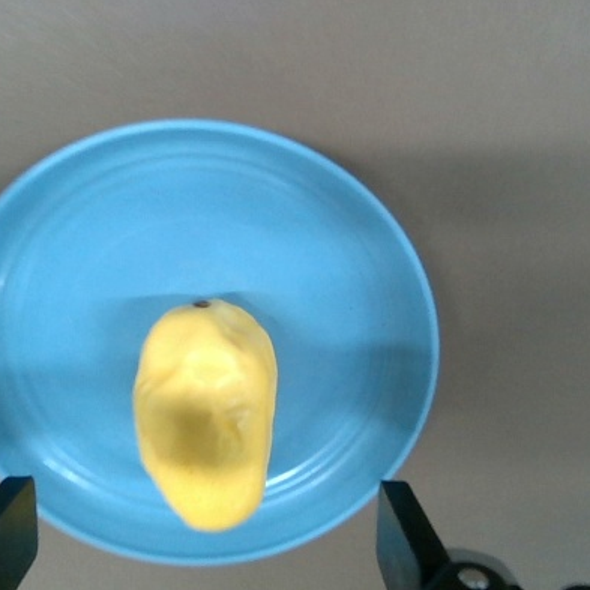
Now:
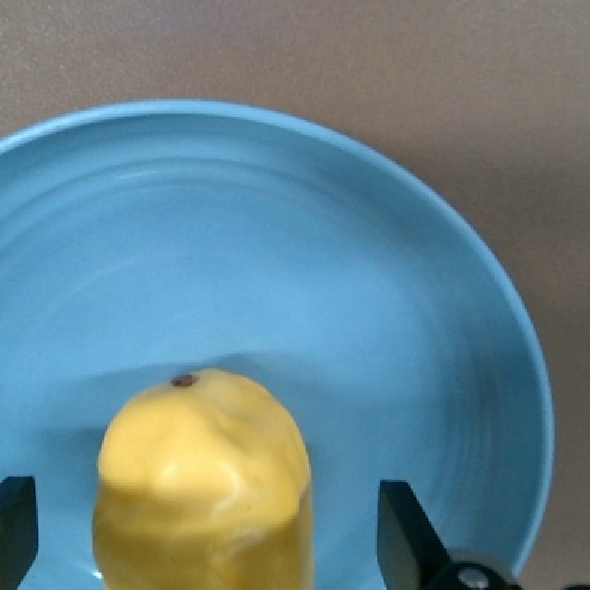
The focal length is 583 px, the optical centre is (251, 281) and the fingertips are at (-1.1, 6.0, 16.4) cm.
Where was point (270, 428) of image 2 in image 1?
[256, 339]
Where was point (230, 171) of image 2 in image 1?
[237, 166]
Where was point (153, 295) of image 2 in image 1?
[180, 246]
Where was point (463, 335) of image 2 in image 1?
[388, 296]
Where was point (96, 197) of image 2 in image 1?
[145, 176]
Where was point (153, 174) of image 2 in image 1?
[186, 164]
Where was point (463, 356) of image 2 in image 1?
[388, 311]
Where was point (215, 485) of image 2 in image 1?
[221, 367]
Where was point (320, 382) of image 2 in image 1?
[289, 316]
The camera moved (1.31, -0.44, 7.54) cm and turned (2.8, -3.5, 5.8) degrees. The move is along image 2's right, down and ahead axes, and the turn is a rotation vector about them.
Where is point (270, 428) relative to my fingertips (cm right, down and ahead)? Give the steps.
Same point in image 1: (256, 339)
Lens distortion: small
Without the rotation = (256, 339) rotated by (-2.8, 3.5, -5.8) degrees = (299, 365)
Disparity in y = 365 - 428 = -63 px
Pixels from centre = 365 - 281 = 84 px
Depth = (focal length · move down - pixels from centre · move ahead) / disparity = (583 · (-0.44) - 84 · 7.54) / (-63) = (-256.52 - 633.36) / (-63) = -889.88 / (-63) = 14.1 cm
Right of the camera = (x - centre x) · depth / focal length = (270 - 251) · 14.1 / 583 = 0.5 cm
Down from the camera = (y - centre y) · depth / focal length = (428 - 281) · 14.1 / 583 = 3.6 cm
From the fingertips = (right, down, depth) - fingertips = (0.5, 3.6, 14.1) - (-1.1, 6.0, 16.4) = (1.6, -2.4, -2.3) cm
Would the fingertips close on that exact spot? no
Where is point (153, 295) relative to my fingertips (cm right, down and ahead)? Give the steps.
Same point in image 1: (180, 246)
Lens distortion: small
Without the rotation = (180, 246) rotated by (-2.8, 3.5, -5.8) degrees = (214, 280)
Disparity in x = 214 - 153 = 61 px
Pixels from centre = 214 - 251 = -37 px
Depth = (focal length · move right - pixels from centre · move ahead) / disparity = (583 · 1.31 - (-37) · 7.54) / 61 = (763.73 - (-278.98)) / 61 = 1042.71 / 61 = 17.1 cm
Right of the camera = (x - centre x) · depth / focal length = (153 - 251) · 17.1 / 583 = -2.9 cm
Down from the camera = (y - centre y) · depth / focal length = (295 - 281) · 17.1 / 583 = 0.4 cm
From the fingertips = (right, down, depth) - fingertips = (-2.9, 0.4, 17.1) - (-1.1, 6.0, 16.4) = (-1.8, -5.6, 0.7) cm
Would the fingertips close on that exact spot? no
